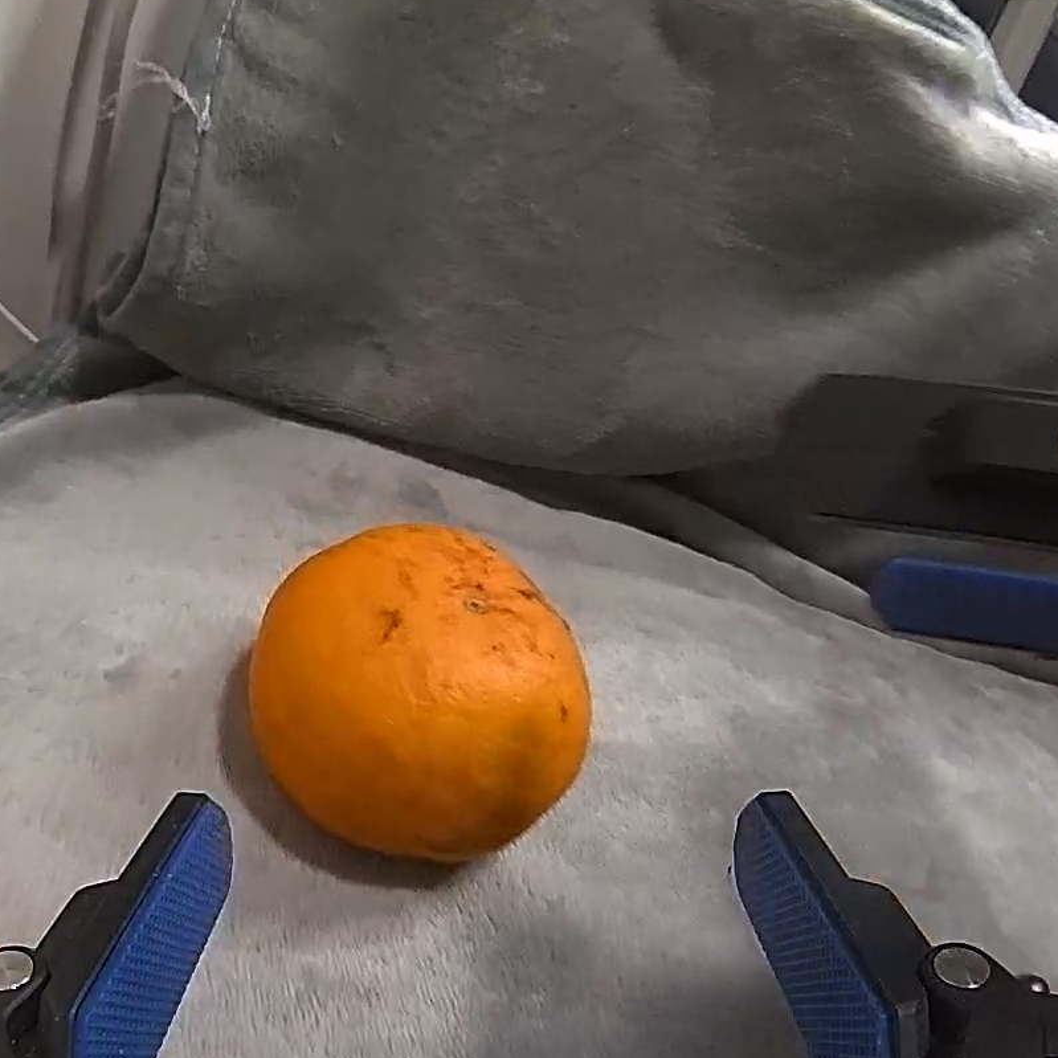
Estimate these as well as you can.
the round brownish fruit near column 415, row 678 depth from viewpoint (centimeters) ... 14.1
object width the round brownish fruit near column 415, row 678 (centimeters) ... 6.7
